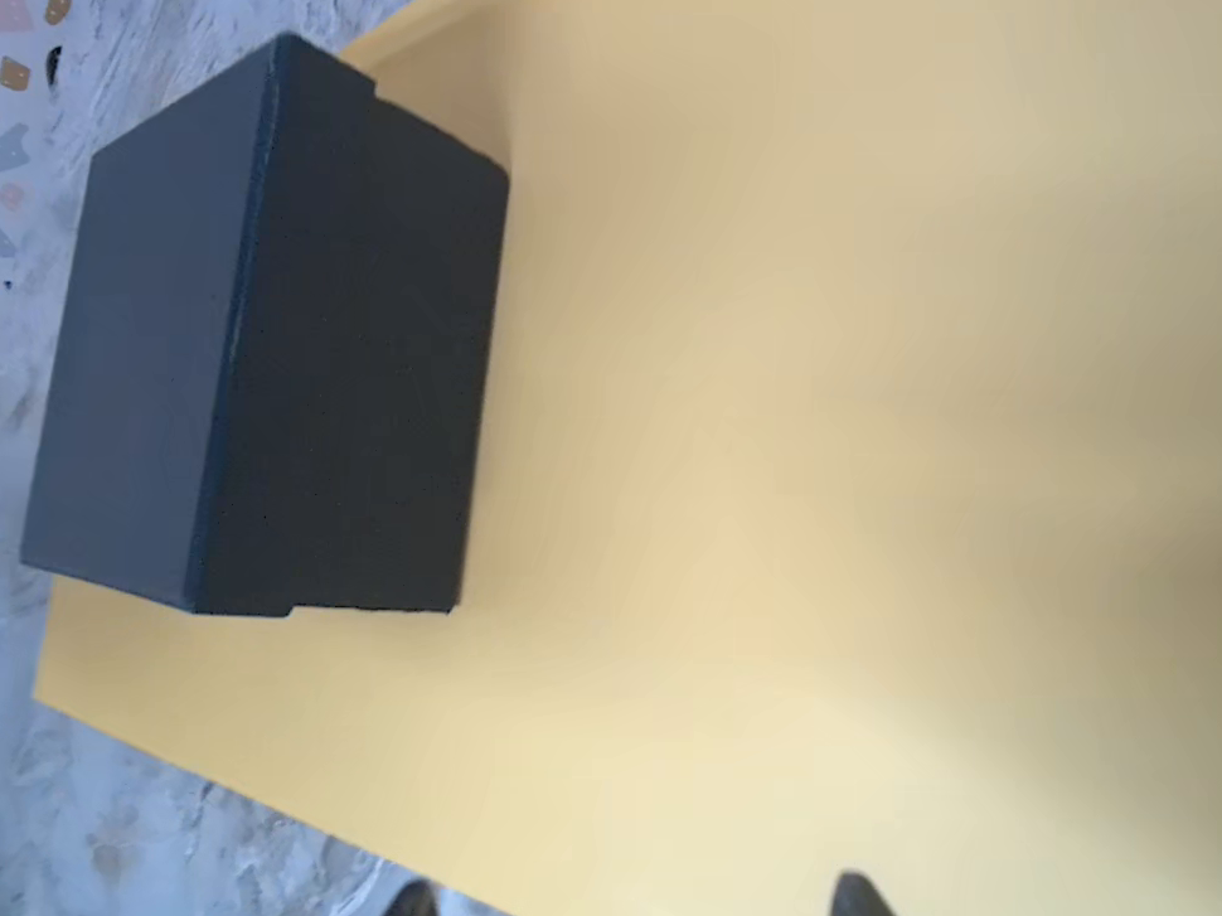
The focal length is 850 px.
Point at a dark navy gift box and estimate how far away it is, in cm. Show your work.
Pixel: (253, 330)
Edges: (233, 615), (328, 53)
Size in pixels = sqrt((328 - 233)^2 + (615 - 53)^2) = 570 px
True size ≈ 12.8 cm
Depth = focal length * true size / size in pixels = 850 * 12.8 / 570 = 19.1 cm
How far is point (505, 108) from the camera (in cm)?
26.6
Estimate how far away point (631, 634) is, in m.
0.204
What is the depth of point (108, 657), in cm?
40.2
